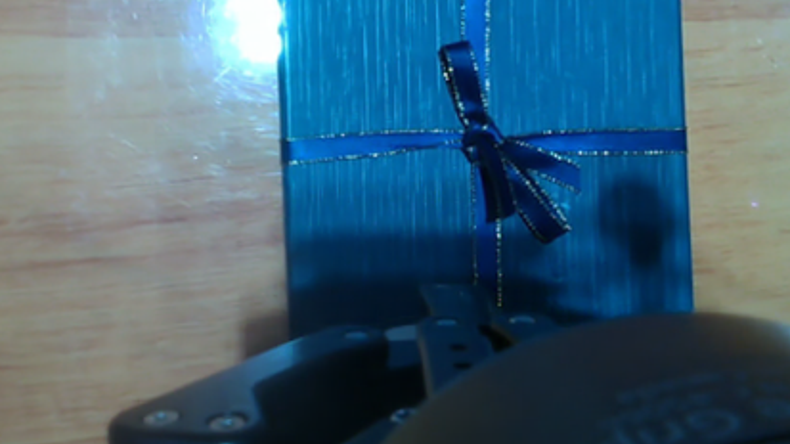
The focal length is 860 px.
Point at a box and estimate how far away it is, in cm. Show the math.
Pixel: (553, 4)
Endpoints: (283, 139), (683, 123)
Span in pixels = √((683 − 283)² + (139 − 123)²) = 400 px
True span ≈ 14.7 cm
Distance from the camera = focal length × true span ÷ span in pixels = 860 × 14.7 ÷ 400 = 31.6 cm
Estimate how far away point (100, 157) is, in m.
0.39
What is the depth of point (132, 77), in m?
0.39
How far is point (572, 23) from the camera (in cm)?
31.9
